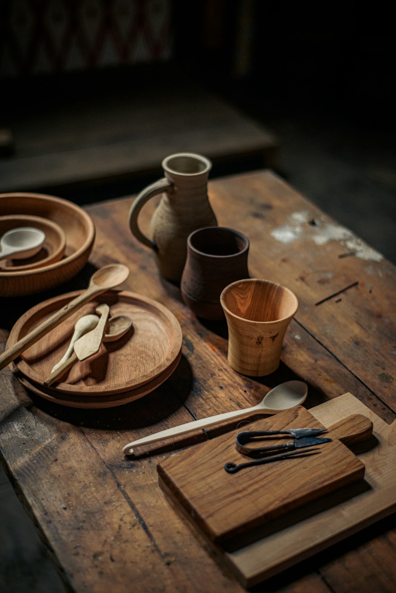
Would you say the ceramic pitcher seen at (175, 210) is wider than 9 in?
no
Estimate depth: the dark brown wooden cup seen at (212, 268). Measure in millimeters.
1153 mm
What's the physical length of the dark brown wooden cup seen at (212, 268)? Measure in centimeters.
13.2 cm
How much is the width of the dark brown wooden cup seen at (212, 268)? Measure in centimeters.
9.2 cm
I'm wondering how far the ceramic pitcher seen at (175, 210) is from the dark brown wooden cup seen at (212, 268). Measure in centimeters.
13.8 cm
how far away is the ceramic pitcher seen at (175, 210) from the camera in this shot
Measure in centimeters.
124.3 cm
